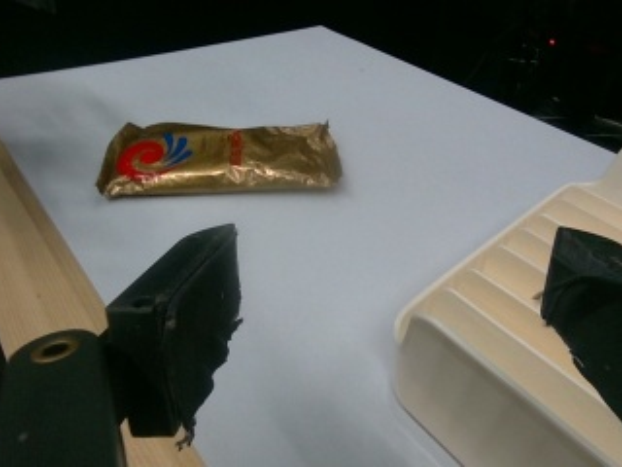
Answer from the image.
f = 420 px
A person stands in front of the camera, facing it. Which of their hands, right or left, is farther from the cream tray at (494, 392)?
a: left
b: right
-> b: right
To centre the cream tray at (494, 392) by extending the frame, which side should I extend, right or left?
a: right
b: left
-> a: right
